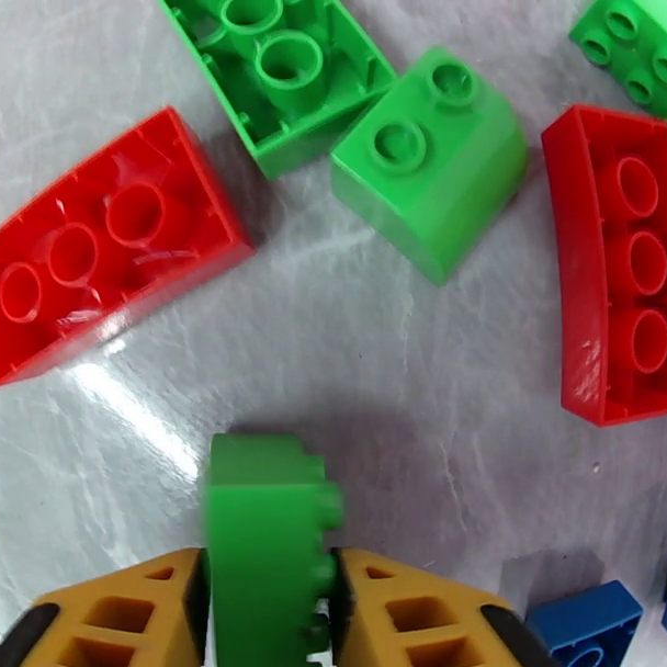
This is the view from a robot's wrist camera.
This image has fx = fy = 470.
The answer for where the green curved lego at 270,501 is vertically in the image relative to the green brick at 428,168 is down.
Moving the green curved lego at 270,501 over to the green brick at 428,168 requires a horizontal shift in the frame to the right.
